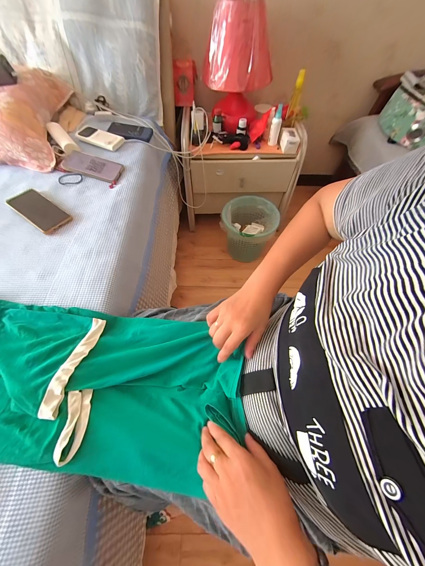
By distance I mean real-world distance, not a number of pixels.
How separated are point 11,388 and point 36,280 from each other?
0.229m

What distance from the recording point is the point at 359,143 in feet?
3.324

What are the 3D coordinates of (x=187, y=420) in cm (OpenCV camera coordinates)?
(-4.2, 22.8, 35.5)

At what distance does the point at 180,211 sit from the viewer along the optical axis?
3.610ft

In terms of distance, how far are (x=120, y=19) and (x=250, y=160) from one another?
59.2 centimetres

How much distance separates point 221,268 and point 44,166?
2.501 ft

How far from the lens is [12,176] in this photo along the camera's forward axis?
614 mm

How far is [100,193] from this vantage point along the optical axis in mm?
611

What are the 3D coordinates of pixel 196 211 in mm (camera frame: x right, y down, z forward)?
(-82, -374, 1126)

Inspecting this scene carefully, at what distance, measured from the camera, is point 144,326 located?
0.422 metres

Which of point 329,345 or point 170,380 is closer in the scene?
point 329,345

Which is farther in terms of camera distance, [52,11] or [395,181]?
[52,11]

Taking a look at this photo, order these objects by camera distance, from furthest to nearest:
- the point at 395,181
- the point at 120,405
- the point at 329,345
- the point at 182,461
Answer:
the point at 120,405
the point at 182,461
the point at 395,181
the point at 329,345

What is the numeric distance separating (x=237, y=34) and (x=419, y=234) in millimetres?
902

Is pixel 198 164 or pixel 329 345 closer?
pixel 329 345

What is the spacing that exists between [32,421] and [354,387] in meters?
0.449

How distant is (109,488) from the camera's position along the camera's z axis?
0.343 m

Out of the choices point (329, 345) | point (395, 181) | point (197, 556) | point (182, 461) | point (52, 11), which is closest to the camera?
point (329, 345)

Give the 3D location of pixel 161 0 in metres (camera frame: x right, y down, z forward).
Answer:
(-0.172, -0.945, 0.717)

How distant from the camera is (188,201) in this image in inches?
40.11

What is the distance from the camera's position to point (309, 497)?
284 millimetres

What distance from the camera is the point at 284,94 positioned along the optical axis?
3.268 ft

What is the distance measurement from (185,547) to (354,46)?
1865 millimetres
